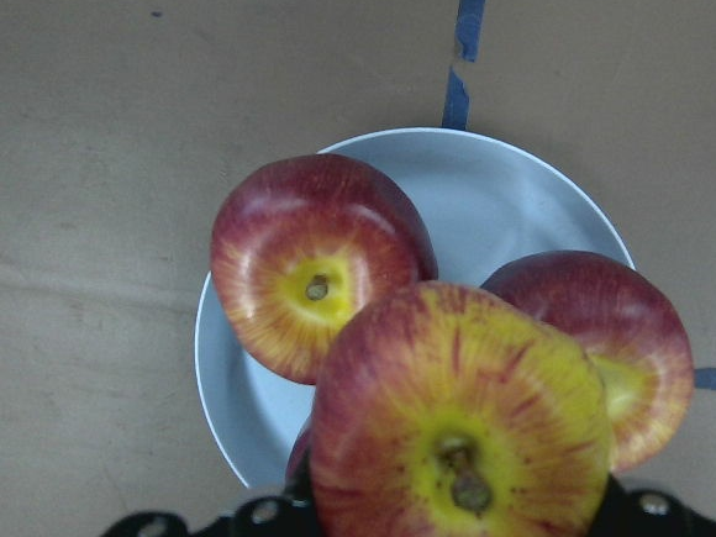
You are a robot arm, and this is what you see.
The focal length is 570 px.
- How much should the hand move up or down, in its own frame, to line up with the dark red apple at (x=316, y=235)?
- up by 2.3 in
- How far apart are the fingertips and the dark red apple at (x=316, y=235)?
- 2.8 in
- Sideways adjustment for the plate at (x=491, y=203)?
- right by 1.0 in
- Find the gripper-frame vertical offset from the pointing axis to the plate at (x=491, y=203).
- up by 2.6 in
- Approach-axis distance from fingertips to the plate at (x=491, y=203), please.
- 3.3 in
